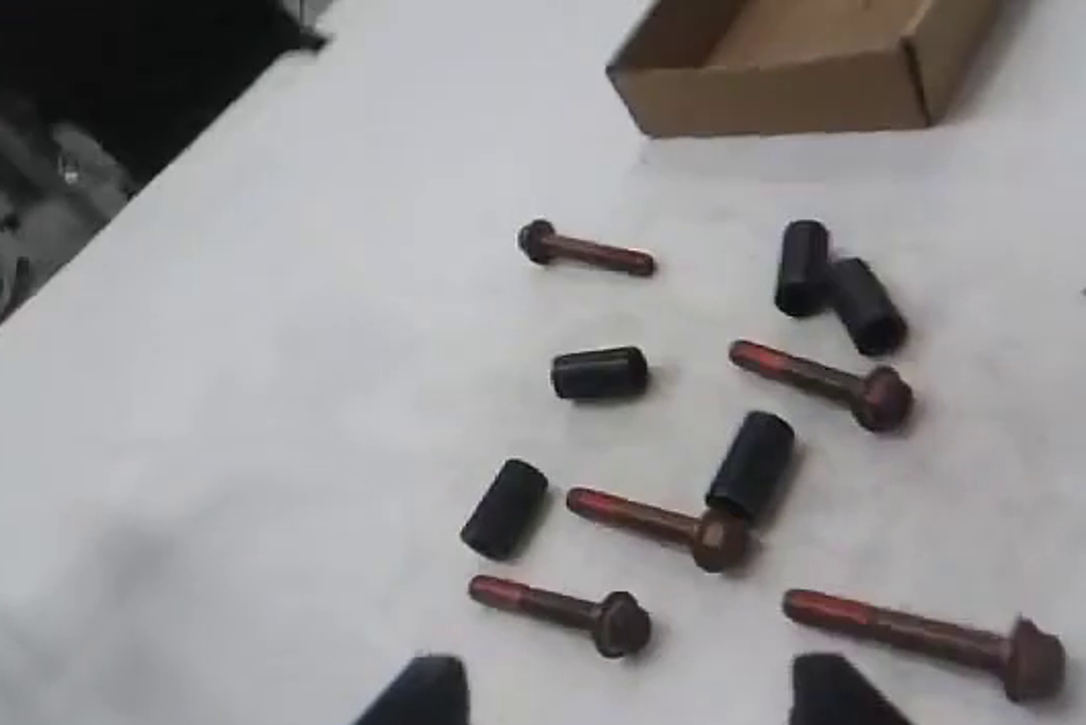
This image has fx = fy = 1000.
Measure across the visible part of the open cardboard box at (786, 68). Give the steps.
Physical size ≈ 15.9 cm
Endpoints: (608, 68), (967, 68)
Size in the image = 967 − 608 = 359 px
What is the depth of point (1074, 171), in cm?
34.6
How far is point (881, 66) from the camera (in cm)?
38.3
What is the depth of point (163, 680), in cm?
39.5
